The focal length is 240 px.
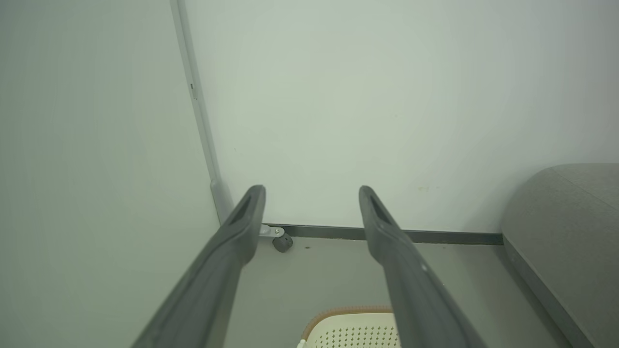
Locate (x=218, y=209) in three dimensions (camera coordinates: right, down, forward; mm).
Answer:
(-306, 79, 782)

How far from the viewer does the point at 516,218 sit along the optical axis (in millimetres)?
638

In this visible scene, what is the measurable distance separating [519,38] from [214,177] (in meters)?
0.877

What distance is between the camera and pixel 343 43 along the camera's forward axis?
554 millimetres

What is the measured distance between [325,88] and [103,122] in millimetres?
474

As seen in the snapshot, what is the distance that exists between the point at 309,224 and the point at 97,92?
0.661 m

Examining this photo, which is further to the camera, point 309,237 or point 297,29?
point 309,237

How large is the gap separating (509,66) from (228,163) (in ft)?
2.623

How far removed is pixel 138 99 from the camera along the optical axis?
45.2cm

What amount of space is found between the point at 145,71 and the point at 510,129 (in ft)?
2.904

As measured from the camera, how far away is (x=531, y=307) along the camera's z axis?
597 millimetres

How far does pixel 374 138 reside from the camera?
666mm

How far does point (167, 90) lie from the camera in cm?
53.0

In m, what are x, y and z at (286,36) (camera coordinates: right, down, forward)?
(-0.058, -0.360, 0.559)

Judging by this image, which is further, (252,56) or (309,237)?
(309,237)

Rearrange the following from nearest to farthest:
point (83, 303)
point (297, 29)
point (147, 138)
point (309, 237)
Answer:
point (83, 303)
point (147, 138)
point (297, 29)
point (309, 237)

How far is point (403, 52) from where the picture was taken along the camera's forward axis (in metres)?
0.551

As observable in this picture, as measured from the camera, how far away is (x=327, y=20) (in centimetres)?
53.3

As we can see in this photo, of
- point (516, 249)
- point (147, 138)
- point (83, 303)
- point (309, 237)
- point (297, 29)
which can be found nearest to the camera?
point (83, 303)

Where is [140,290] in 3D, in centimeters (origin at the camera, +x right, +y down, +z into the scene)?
(-35.8, 22.2, 48.0)

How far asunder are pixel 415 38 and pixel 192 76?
0.563m

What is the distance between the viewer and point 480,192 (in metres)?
0.713

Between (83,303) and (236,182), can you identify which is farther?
(236,182)
